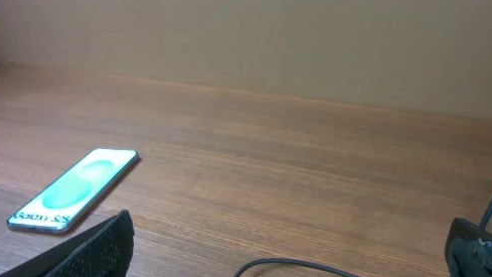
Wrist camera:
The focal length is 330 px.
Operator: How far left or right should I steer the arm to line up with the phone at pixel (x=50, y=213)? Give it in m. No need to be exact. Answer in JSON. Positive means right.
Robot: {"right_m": -0.26}
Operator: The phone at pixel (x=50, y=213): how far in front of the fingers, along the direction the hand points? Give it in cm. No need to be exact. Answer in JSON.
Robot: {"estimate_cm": 19}
